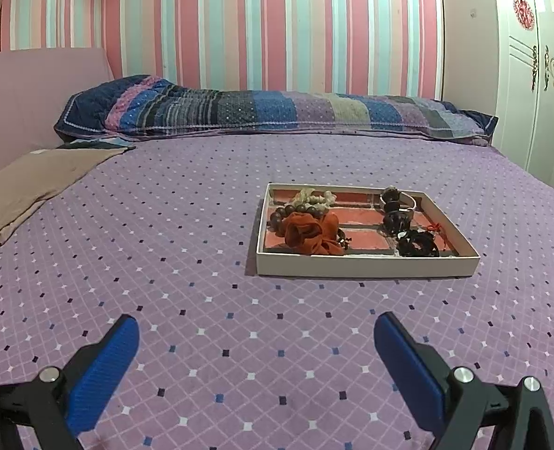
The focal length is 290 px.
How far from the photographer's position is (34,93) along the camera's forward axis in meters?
0.83

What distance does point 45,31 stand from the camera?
0.86 m

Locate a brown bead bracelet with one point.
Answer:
[286,214]

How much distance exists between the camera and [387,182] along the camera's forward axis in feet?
2.22

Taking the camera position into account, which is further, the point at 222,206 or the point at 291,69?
the point at 291,69

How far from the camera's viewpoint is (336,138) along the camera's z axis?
108.2 centimetres

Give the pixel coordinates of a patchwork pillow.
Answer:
(273, 111)

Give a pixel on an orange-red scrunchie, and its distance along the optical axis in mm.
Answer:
(313,230), 353 mm

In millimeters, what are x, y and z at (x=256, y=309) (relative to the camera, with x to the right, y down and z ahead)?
(-22, 95, 314)

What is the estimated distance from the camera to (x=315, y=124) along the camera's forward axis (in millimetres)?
1141

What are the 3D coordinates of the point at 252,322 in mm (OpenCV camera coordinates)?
(-25, 105, 297)

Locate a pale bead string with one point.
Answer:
(315,201)

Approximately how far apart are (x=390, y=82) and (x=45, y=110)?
2.00m

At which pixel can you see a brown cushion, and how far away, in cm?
(17, 200), 50.1 cm

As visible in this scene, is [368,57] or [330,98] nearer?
[330,98]

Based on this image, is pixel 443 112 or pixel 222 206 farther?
pixel 443 112

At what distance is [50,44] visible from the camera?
3.072 ft

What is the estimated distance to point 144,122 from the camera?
1096 mm

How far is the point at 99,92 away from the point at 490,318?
167.1 centimetres

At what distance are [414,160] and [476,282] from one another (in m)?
0.64

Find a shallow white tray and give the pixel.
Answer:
(366, 266)

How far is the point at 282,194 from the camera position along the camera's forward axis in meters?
0.57

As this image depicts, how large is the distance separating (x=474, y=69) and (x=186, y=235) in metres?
1.86
